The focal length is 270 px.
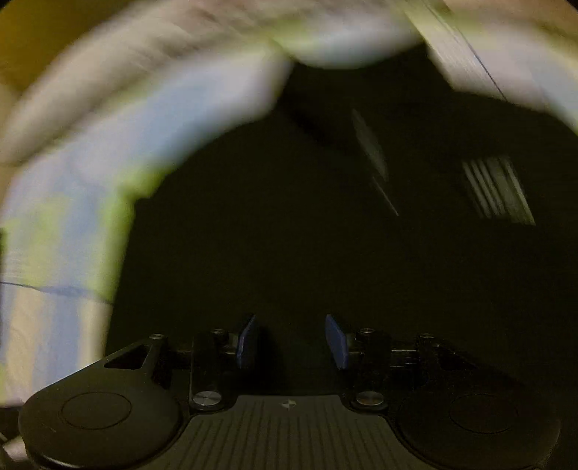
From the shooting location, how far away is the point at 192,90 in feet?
0.745

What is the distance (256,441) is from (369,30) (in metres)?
0.303

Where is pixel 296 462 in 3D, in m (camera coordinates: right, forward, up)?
(0.002, 0.037, -0.042)

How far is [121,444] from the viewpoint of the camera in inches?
1.34

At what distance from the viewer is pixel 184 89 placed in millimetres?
233

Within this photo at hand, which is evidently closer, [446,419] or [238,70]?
[446,419]

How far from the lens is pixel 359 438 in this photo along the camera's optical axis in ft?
0.143

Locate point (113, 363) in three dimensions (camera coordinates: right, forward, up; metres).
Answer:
(-0.054, 0.064, -0.038)

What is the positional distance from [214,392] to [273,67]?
0.787 feet

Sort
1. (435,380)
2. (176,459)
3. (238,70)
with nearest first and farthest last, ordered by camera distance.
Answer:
(176,459)
(435,380)
(238,70)

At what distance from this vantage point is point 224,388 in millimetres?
58

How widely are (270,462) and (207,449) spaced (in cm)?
1.3

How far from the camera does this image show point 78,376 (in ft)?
0.165

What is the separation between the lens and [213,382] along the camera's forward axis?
0.197 ft

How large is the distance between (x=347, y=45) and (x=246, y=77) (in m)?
0.096

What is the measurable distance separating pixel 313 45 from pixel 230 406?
273 mm

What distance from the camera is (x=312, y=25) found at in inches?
8.97

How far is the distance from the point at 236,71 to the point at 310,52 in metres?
0.070

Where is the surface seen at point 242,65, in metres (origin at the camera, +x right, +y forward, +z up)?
(-0.042, 0.222, 0.163)

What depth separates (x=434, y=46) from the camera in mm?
177

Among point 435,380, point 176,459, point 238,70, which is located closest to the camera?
point 176,459

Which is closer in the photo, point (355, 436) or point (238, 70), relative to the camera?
point (355, 436)

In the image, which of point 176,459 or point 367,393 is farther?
point 367,393
